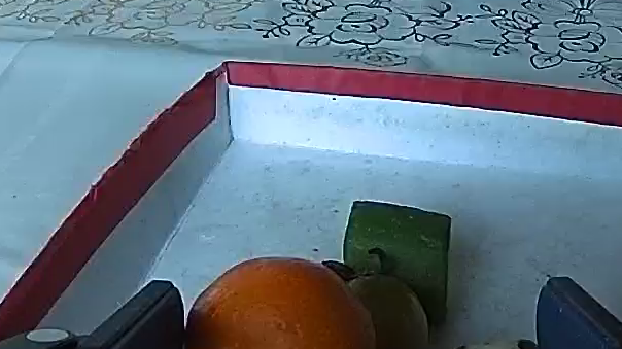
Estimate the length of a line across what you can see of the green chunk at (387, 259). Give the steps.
Actual span ≈ 2.9 cm
Opposite edges: (342, 252), (447, 270)
Span in the image = √((447 − 342)² + (270 − 252)²) = 107 px
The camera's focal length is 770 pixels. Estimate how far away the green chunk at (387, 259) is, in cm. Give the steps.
Distance = focal length × actual span / span in the image = 770 × 2.9 / 107 = 20.9 cm
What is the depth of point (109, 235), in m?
0.23
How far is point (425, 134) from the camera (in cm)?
29.2
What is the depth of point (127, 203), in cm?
23.5
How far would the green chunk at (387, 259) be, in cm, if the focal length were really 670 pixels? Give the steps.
Distance = focal length × actual span / span in the image = 670 × 2.9 / 107 = 18.2 cm
